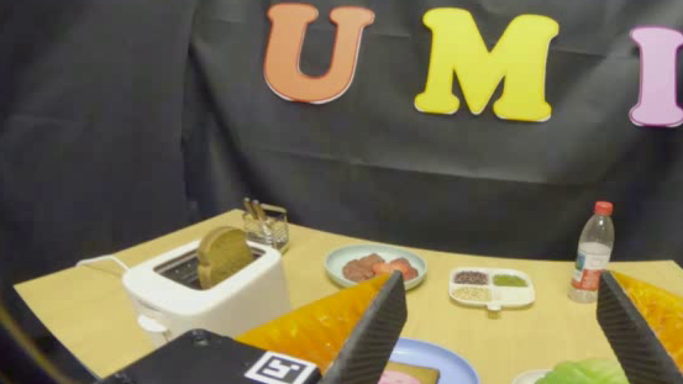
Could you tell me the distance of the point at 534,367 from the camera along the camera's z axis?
482 millimetres

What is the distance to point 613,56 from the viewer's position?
77.3 cm

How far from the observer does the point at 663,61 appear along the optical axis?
2.327 feet

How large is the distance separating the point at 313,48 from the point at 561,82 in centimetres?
69.1

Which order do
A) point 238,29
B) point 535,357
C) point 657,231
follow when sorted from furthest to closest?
point 238,29, point 657,231, point 535,357

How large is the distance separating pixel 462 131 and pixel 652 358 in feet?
3.150

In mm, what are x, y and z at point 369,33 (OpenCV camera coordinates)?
(56, -478, 1000)

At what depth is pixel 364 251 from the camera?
87.9cm

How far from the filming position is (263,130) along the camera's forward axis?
3.731 ft

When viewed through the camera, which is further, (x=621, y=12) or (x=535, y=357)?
(x=621, y=12)

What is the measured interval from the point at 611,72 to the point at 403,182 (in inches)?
25.40

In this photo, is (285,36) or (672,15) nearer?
(672,15)

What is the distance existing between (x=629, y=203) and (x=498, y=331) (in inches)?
24.21

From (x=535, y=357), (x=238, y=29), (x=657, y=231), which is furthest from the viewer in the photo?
(x=238, y=29)

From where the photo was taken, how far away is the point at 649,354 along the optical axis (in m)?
0.076

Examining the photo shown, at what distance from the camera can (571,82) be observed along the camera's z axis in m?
0.839

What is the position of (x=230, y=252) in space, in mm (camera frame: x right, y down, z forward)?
(-140, 87, 461)

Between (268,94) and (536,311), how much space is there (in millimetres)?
920

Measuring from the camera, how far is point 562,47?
2.706 ft

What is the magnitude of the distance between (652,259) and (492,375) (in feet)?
2.520

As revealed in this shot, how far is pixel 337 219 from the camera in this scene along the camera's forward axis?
44.34 inches

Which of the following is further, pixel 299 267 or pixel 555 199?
pixel 555 199

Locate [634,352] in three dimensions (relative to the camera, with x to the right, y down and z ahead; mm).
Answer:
(75, 62, 87)
